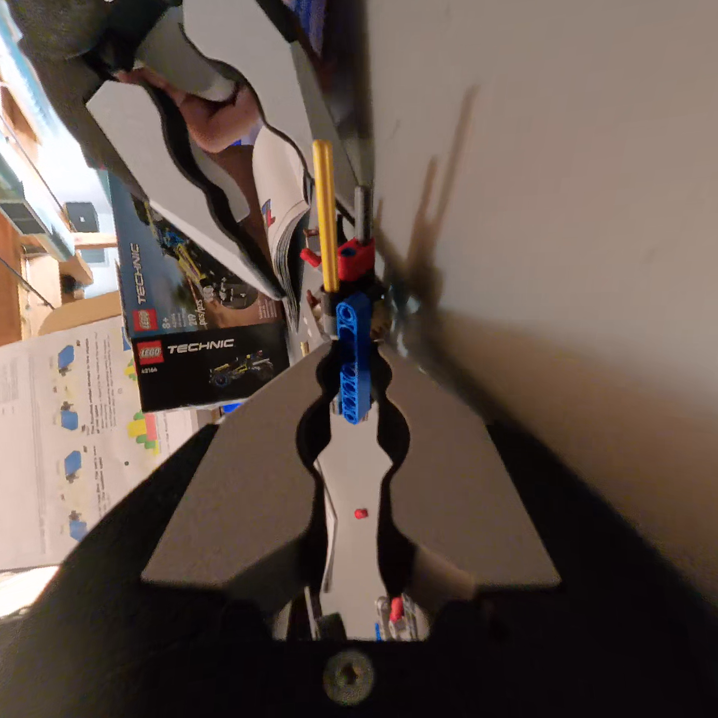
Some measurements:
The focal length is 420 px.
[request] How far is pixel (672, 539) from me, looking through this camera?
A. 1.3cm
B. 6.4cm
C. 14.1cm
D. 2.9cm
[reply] B.
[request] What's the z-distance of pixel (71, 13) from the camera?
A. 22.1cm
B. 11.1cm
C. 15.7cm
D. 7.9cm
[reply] C.
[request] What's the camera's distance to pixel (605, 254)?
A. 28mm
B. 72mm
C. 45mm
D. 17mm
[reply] B.
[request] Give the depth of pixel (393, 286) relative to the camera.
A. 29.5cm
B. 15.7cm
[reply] B.
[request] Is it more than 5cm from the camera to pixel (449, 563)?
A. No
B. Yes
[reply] B.
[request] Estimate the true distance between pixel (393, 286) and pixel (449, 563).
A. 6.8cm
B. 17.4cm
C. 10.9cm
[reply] C.
